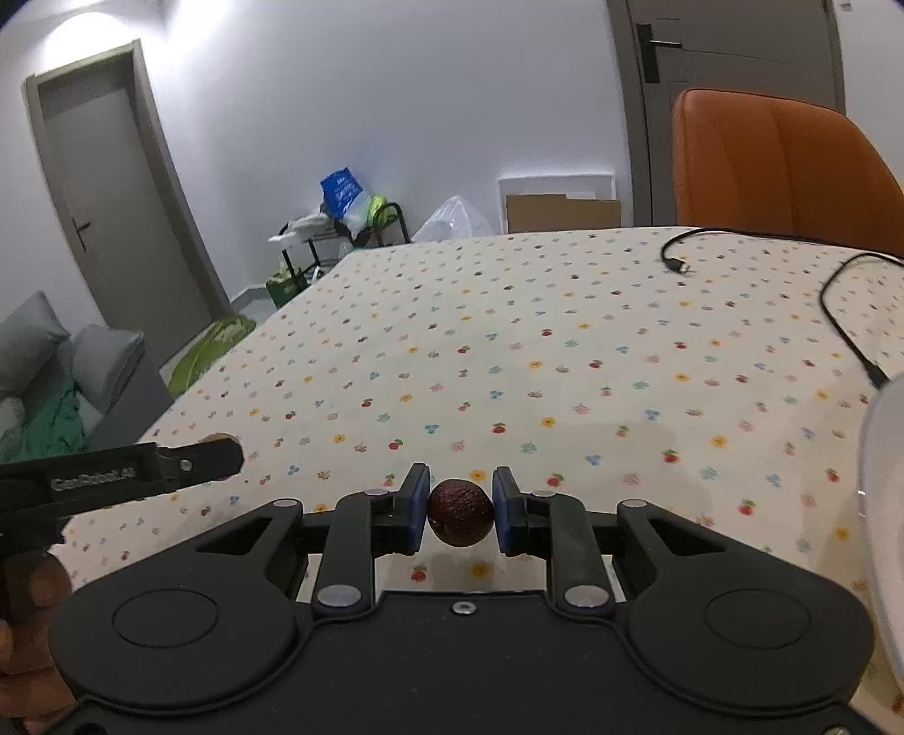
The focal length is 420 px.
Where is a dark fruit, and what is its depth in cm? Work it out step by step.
Location: (459, 509)
Endpoints: (460, 479), (460, 547)
Span in pixels = 547 - 479 = 68 px
Physical span ≈ 2.0 cm
Depth = focal length · physical span / span in pixels = 420 · 2.0 / 68 = 12.4 cm
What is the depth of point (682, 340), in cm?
24.3
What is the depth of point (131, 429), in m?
1.131
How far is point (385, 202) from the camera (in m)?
1.711
